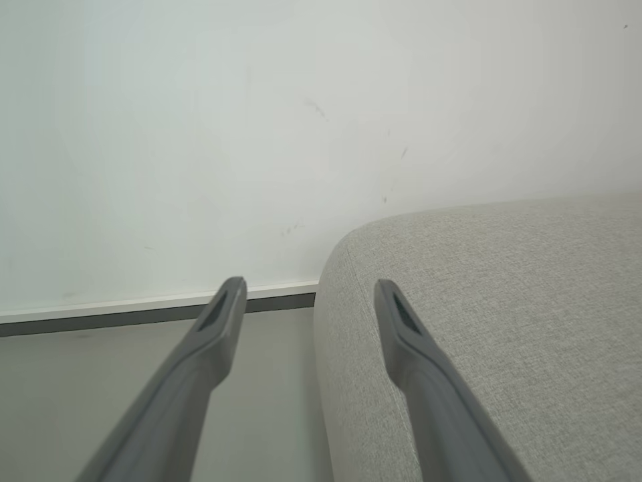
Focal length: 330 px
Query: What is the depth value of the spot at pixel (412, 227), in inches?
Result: Roughly 14.7 in.
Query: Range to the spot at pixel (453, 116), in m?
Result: About 0.600 m from the camera.
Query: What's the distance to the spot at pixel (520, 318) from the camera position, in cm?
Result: 23.4 cm from the camera.
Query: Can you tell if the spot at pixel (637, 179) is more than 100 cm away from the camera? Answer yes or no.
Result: no
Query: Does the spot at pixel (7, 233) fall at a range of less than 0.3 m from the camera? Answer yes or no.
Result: no
